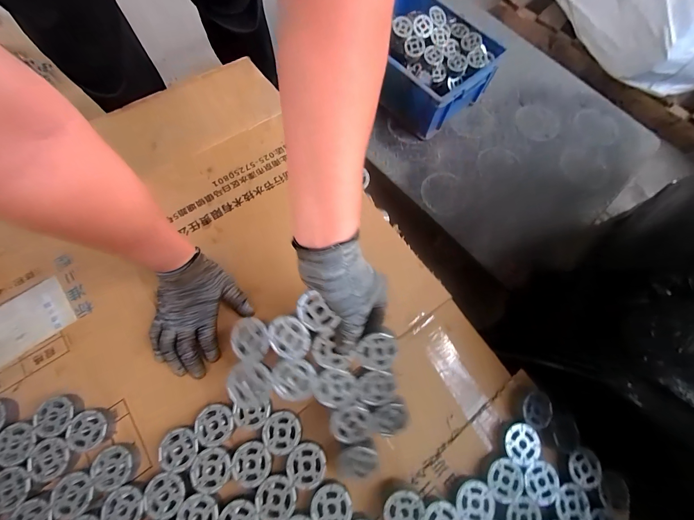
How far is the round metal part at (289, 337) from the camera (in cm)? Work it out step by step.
Endpoints: (289, 315), (289, 359)
Real span ≈ 5.4 cm
Apparent span = 359 - 315 = 44 px
Focal length ≈ 300 px
Distance from the camera = focal length · real span / apparent span = 300 · 5.4 / 44 = 36.8 cm
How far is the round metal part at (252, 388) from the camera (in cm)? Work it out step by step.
Endpoints: (249, 362), (249, 409)
Real span ≈ 5.9 cm
Apparent span = 409 - 362 = 47 px
Distance from the camera = focal length · real span / apparent span = 300 · 5.9 / 47 = 37.7 cm
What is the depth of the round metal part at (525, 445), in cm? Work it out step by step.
Endpoints: (522, 422), (522, 467)
Real span ≈ 6.3 cm
Apparent span = 467 - 422 = 45 px
Distance from the camera = focal length · real span / apparent span = 300 · 6.3 / 45 = 42.0 cm
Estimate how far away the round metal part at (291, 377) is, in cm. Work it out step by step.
Endpoints: (271, 376), (316, 376)
Real span ≈ 5.6 cm
Apparent span = 316 - 271 = 45 px
Distance from the camera = focal length · real span / apparent span = 300 · 5.6 / 45 = 37.3 cm
